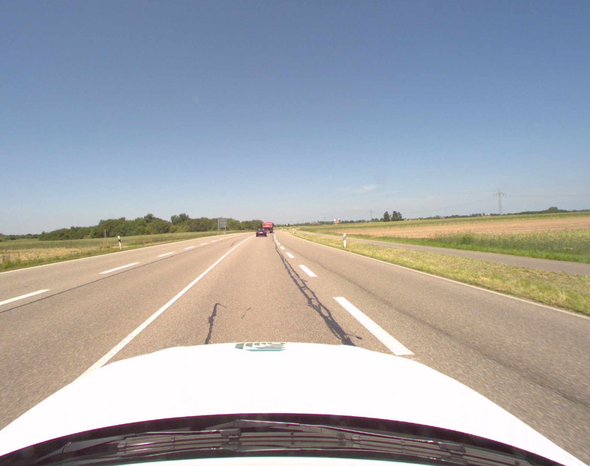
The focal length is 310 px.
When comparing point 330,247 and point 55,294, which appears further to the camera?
point 330,247

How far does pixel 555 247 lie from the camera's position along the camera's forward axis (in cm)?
1617

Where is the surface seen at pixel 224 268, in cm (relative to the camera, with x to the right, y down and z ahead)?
(-268, 132, 1133)

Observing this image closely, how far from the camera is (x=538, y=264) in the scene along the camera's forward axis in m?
12.9

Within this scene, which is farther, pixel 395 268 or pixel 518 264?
pixel 518 264

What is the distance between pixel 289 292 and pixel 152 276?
16.3 ft

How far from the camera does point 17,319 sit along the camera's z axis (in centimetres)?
473

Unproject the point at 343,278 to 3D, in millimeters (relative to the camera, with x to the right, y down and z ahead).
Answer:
(1334, 1314, 9416)

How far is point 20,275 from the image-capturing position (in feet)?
31.2

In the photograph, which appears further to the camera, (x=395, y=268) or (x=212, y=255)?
(x=212, y=255)

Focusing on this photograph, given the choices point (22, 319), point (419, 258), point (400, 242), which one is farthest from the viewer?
point (400, 242)

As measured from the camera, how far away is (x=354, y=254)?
1732 cm

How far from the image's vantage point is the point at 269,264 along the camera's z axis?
42.1ft

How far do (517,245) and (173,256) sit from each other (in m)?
18.4

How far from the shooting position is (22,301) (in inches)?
237

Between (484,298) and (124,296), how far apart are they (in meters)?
7.74

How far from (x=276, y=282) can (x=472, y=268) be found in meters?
8.12

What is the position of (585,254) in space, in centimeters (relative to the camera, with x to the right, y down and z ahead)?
(1155, 84, 1420)

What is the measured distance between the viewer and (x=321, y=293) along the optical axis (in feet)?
23.8

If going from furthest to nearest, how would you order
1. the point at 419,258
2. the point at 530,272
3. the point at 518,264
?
the point at 419,258 > the point at 518,264 > the point at 530,272

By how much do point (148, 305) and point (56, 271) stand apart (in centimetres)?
733

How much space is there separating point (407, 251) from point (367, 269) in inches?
315

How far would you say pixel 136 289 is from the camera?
7.31m
